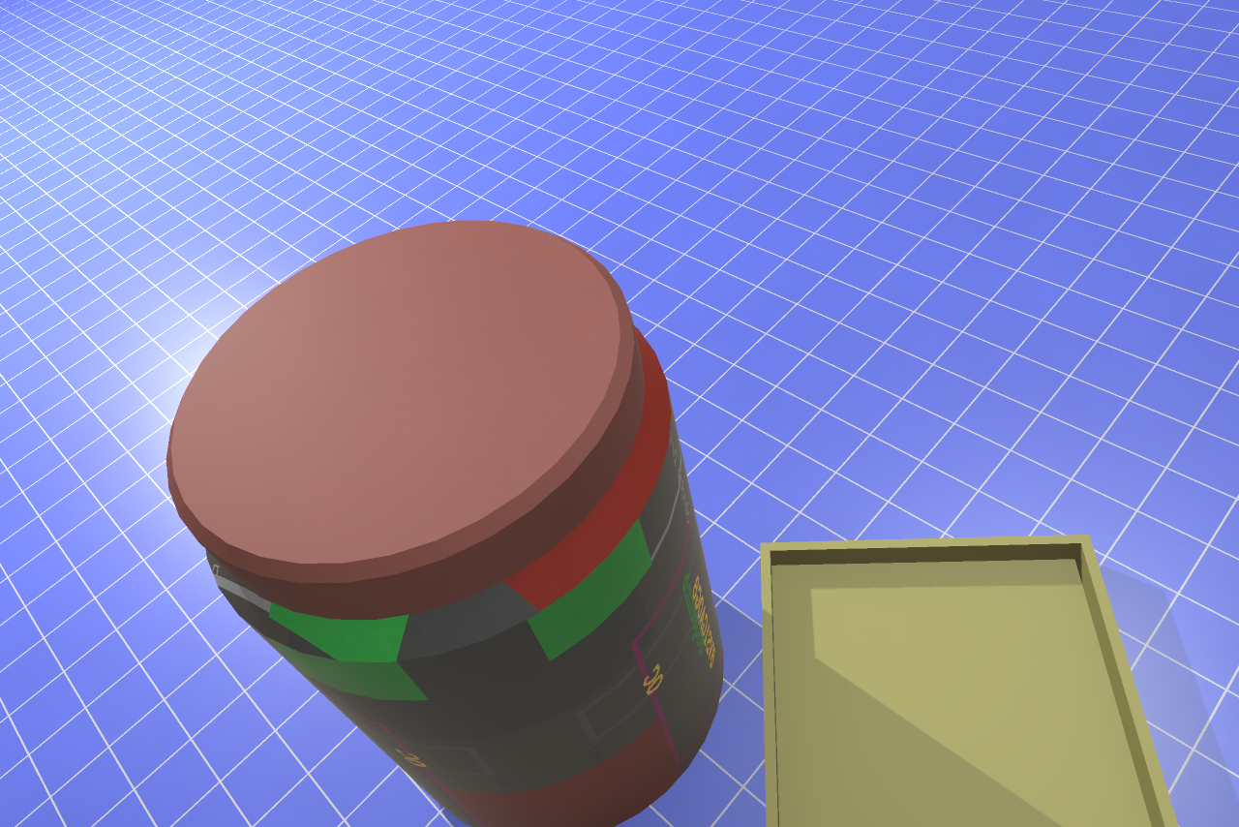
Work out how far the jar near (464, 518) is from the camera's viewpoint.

It's about 12.4 cm away.

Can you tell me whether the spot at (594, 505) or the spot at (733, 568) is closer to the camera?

The spot at (594, 505) is closer.

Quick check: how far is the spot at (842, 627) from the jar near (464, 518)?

Around 14.1 cm, point to point.

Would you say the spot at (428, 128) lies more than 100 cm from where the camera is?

Nope.

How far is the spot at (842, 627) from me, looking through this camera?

It's about 23.1 cm away.

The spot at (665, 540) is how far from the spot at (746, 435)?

13.1 cm

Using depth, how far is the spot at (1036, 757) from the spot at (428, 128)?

39.2 cm

